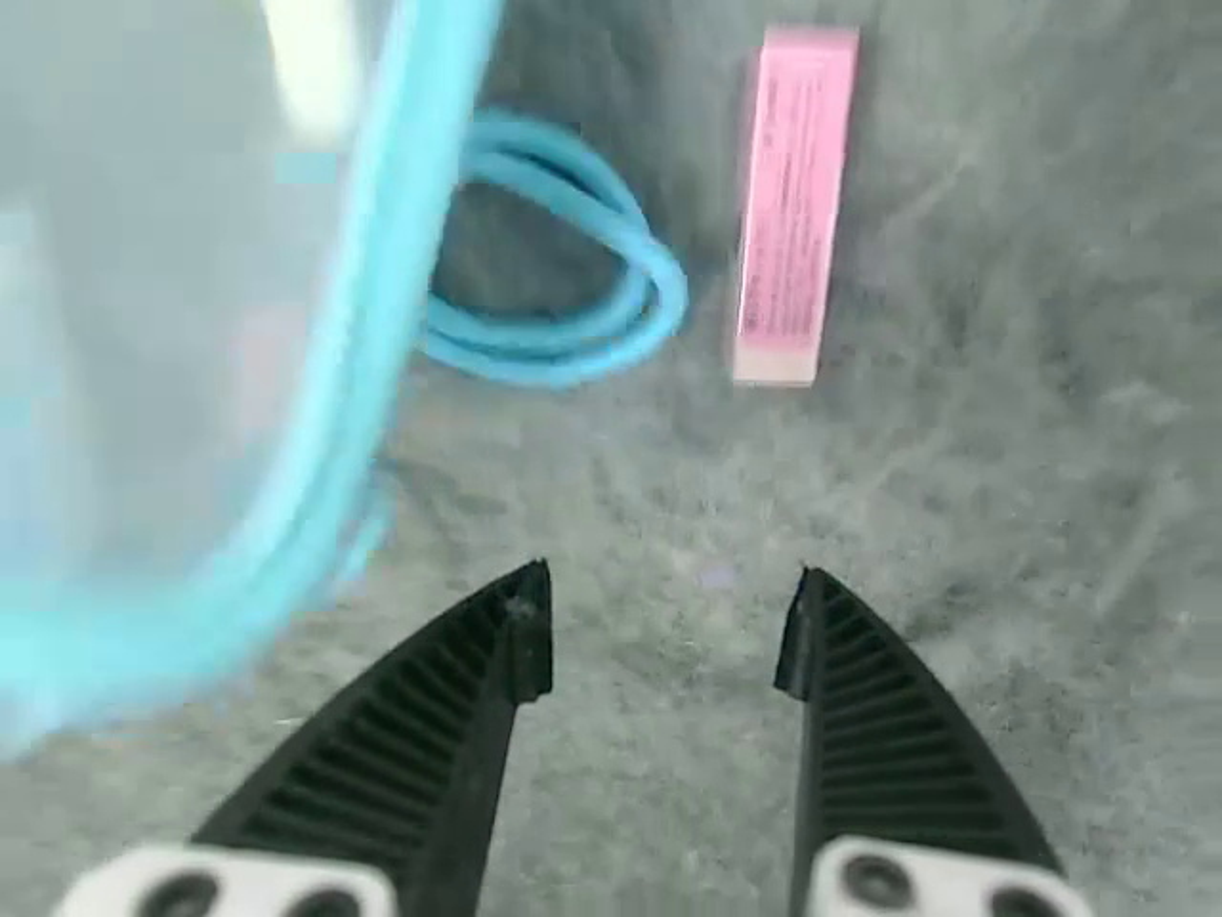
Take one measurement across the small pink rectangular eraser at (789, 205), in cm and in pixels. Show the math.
Actual size ≈ 1.7 cm
Endpoints: (744, 200), (837, 211)
Apparent size = √((837 - 744)² + (211 - 200)²) = 94 px
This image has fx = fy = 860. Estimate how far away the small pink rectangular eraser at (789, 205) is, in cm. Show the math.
Distance from the camera = focal length × actual size / apparent size = 860 × 1.7 / 94 = 15.6 cm
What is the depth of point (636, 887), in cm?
21.3
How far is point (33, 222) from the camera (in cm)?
16.5
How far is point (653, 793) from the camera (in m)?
0.205
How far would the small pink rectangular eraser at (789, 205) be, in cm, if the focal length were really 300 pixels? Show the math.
Distance from the camera = focal length × actual size / apparent size = 300 × 1.7 / 94 = 5.4 cm
